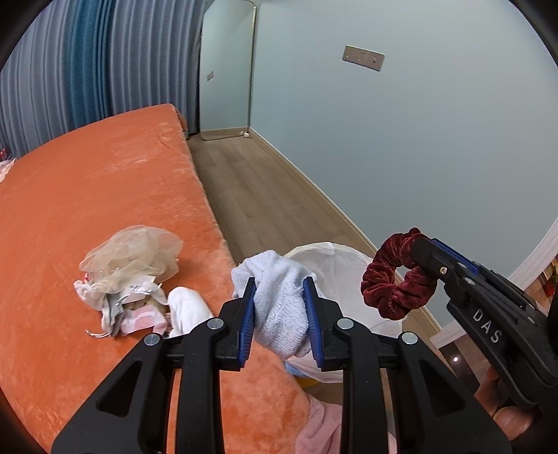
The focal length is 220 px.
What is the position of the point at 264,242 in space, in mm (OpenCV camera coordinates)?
(-74, 77, 1050)

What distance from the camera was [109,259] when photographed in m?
0.238

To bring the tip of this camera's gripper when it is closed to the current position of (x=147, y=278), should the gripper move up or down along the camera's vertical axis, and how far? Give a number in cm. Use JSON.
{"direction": "down", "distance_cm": 4.1}

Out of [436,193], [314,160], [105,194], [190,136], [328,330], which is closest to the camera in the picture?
[328,330]

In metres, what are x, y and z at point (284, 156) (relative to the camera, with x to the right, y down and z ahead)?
(0.035, -0.529, 1.571)

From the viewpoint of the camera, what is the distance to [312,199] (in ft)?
4.472

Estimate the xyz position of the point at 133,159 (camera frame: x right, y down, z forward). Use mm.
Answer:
(-496, -227, 578)

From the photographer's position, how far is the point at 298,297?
10.2 centimetres

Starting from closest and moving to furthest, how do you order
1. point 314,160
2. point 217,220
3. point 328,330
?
point 328,330 < point 217,220 < point 314,160

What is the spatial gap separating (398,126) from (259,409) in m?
1.010

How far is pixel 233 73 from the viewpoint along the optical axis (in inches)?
60.88

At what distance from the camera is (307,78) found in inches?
43.10

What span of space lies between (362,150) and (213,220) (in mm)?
821

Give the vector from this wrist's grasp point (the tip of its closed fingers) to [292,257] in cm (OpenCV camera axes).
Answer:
(2.3, 1.8, 24.3)

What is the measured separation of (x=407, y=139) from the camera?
73.0cm

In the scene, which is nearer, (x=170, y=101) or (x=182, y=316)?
(x=182, y=316)

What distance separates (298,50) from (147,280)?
1498 mm

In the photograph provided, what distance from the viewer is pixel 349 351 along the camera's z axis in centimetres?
6.2

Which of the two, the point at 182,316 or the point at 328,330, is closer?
the point at 328,330

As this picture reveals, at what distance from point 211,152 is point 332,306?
176.0cm

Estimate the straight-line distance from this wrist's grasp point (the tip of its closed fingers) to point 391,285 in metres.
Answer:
0.090

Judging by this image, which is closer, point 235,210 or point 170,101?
point 235,210

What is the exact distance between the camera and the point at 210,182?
1328 millimetres

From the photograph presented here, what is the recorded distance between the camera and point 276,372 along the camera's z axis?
10.19 inches

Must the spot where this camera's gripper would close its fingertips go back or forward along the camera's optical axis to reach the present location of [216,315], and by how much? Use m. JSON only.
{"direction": "forward", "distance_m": 0.173}

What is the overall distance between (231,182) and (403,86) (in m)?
1.131

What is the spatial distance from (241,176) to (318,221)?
0.611 meters
